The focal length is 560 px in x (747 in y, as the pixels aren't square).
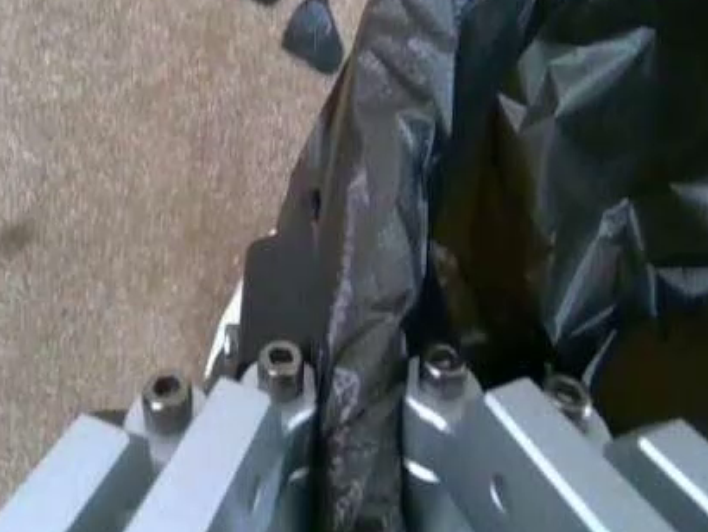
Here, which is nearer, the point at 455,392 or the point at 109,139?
the point at 455,392

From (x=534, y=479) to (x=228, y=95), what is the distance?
0.32 m

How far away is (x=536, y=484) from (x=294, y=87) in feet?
1.10

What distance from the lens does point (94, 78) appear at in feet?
1.02

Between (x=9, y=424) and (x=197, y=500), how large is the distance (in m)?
0.25

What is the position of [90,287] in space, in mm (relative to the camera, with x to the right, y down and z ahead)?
(-145, 9, 292)

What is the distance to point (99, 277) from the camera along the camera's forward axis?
296 mm

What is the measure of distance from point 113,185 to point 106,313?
5.7cm

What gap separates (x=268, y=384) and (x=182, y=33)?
0.975 feet

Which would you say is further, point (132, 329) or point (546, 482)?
point (132, 329)

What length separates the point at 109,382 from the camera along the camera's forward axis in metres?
0.29

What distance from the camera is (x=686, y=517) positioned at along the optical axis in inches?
3.01

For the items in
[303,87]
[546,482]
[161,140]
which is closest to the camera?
[546,482]

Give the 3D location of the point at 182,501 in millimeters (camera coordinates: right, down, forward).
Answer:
(-21, 21, 67)

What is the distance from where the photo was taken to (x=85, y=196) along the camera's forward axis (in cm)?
29.9

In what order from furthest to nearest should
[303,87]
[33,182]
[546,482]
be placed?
[303,87] > [33,182] > [546,482]

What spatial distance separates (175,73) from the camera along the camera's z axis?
0.34 m

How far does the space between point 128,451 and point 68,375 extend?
0.23m

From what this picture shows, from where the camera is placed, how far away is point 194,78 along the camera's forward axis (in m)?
0.34

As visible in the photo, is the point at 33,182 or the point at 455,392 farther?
the point at 33,182

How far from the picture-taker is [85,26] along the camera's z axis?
0.31m

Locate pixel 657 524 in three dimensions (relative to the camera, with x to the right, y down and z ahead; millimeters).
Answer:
(33, 21, 68)

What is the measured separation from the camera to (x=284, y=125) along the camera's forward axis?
1.235ft
